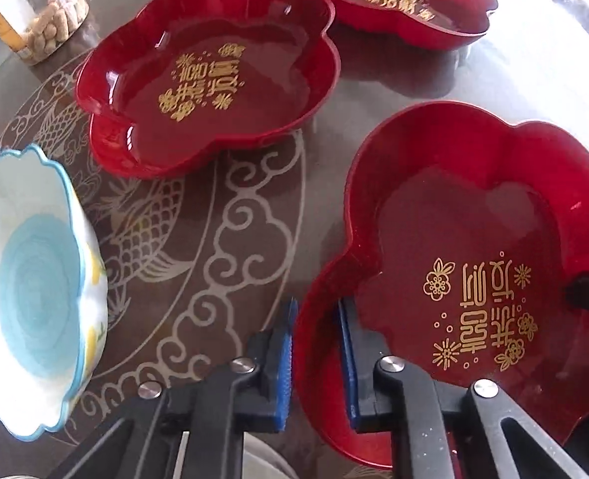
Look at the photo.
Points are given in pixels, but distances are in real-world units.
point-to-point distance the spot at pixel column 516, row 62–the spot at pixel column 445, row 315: 25.5 cm
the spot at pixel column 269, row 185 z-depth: 17.4 cm
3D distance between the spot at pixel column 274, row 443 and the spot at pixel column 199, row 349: 6.8 cm
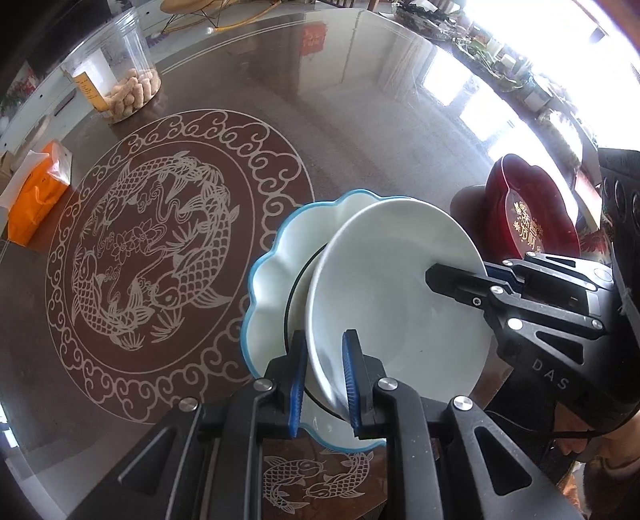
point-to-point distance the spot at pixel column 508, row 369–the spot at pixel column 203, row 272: 33.2 cm
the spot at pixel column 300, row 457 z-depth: 17.0 cm
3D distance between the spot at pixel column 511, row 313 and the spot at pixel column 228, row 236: 20.8 cm
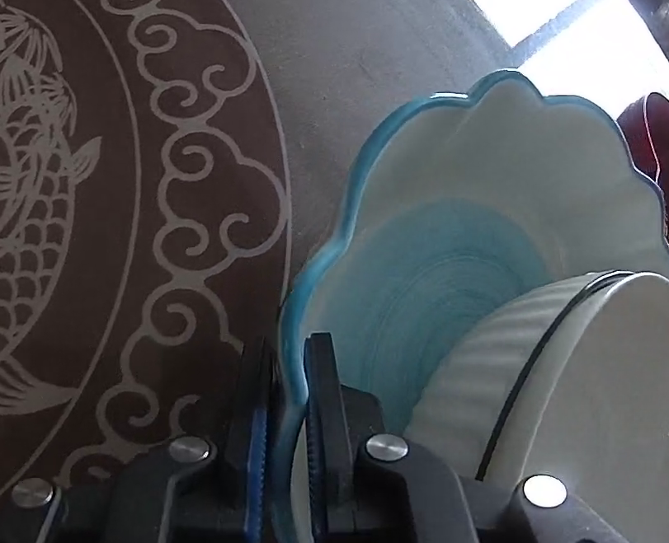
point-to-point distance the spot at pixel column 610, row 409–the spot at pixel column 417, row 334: 7.0 cm
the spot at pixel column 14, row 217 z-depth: 13.2 cm
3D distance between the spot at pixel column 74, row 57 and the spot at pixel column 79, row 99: 1.8 cm
